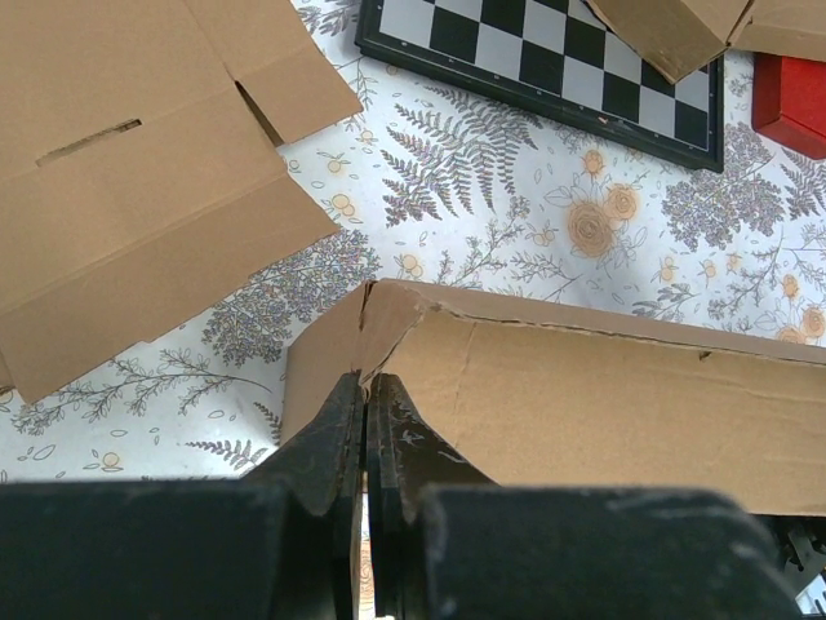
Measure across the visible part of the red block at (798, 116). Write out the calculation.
True size ≈ 8.2 cm
Opposite edges: (797, 152), (801, 59)
Apparent size = sqrt((801 - 797)^2 + (152 - 59)^2) = 93 px
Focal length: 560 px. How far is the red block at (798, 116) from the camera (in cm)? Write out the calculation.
Depth = focal length * true size / apparent size = 560 * 8.2 / 93 = 49.4 cm
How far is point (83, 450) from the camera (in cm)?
29.1
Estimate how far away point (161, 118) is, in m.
0.318
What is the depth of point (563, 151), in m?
0.426
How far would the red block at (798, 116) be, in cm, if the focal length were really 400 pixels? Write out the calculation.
Depth = focal length * true size / apparent size = 400 * 8.2 / 93 = 35.3 cm
